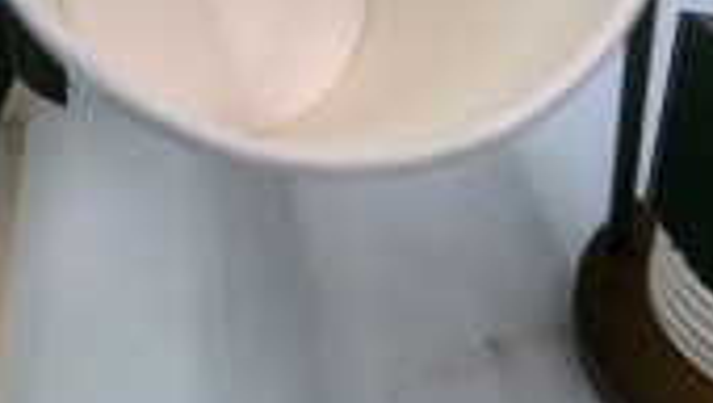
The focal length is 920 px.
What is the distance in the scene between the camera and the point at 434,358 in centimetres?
25.7

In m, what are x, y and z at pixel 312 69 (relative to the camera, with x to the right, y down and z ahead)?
(-0.007, -0.022, 0.148)

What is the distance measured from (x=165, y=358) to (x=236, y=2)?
0.143m

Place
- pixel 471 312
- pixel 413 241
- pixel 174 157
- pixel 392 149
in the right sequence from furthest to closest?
pixel 174 157 > pixel 413 241 > pixel 471 312 > pixel 392 149

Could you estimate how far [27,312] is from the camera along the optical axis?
0.273 meters

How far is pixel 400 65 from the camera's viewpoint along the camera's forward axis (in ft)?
0.432

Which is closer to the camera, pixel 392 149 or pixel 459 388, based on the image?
pixel 392 149

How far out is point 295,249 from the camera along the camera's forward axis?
28.9 centimetres

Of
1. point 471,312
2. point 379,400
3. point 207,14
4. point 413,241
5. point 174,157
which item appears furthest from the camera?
point 174,157

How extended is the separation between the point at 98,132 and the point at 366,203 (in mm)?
110

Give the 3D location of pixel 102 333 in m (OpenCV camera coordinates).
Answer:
(-0.075, 0.039, 0.266)

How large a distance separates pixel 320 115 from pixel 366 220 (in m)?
0.158

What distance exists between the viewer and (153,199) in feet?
1.013

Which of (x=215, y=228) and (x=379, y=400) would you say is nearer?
(x=379, y=400)

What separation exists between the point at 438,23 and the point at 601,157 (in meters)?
0.201

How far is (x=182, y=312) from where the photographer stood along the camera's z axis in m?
0.271

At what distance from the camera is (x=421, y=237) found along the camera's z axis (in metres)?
0.291

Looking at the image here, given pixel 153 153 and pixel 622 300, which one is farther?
pixel 153 153

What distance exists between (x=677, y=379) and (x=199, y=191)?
157mm

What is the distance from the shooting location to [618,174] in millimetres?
251

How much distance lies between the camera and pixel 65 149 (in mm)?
332

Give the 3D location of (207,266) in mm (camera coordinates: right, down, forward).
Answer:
(-47, 20, 285)

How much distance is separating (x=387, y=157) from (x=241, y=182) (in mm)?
241
